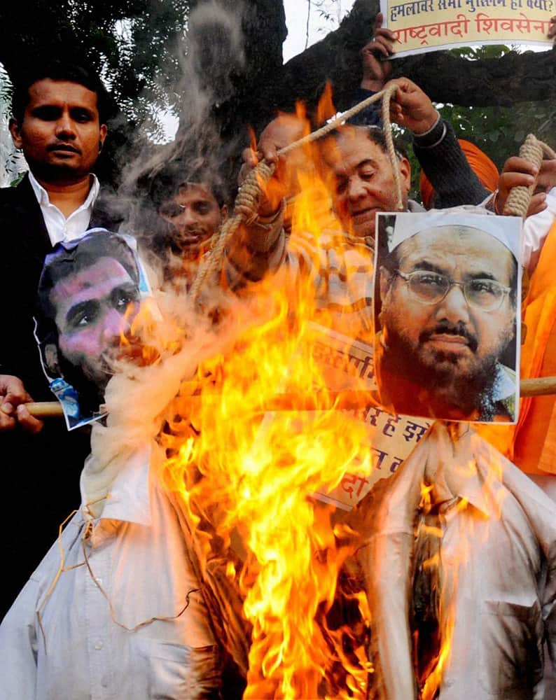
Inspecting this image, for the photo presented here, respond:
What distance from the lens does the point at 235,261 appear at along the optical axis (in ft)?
8.80

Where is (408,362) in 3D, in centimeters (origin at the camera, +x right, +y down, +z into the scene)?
(42, 4, 250)

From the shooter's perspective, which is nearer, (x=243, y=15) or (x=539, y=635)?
(x=539, y=635)

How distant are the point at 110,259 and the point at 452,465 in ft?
4.37

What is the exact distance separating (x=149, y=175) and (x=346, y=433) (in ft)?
3.96

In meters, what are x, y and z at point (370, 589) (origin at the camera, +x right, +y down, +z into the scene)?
(0.29, 0.75, 2.42)

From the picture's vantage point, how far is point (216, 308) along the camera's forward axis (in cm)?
273

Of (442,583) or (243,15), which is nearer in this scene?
(442,583)

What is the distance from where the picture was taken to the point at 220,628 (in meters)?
2.49

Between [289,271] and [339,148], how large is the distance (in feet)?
1.62

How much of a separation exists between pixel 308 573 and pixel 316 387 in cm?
61

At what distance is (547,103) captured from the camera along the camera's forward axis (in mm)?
2930

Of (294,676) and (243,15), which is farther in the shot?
(243,15)

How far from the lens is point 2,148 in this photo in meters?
2.98

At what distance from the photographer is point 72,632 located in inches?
95.3

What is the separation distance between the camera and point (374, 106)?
2.84 m

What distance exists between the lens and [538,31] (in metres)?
2.77

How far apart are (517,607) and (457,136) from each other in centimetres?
171

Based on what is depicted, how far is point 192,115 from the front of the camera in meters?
2.92

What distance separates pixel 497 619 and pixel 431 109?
68.0 inches

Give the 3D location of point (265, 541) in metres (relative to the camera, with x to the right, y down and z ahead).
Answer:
(-0.04, 0.63, 2.54)
